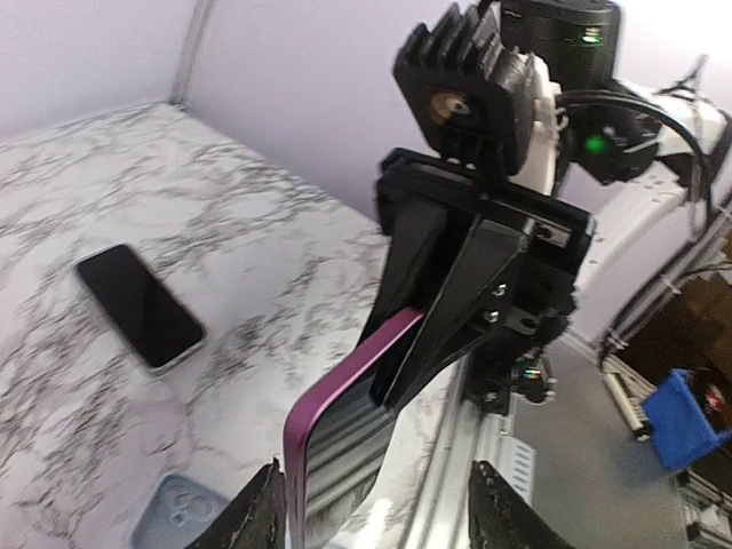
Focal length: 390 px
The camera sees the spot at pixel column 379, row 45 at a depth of 56 cm.
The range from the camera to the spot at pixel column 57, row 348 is 25 cm.
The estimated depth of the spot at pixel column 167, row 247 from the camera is 39 cm.
